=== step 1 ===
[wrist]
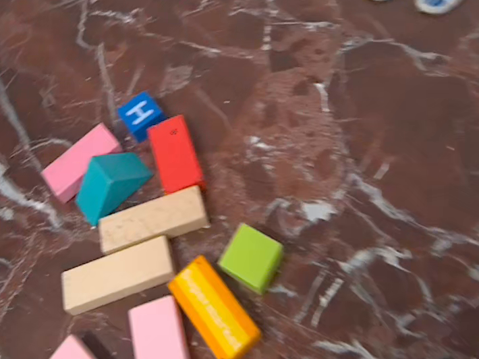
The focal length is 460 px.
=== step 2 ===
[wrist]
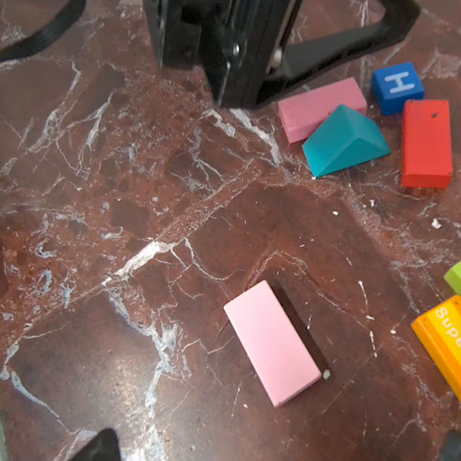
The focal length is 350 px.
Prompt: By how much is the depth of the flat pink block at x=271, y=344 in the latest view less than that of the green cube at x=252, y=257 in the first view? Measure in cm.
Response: 9.6

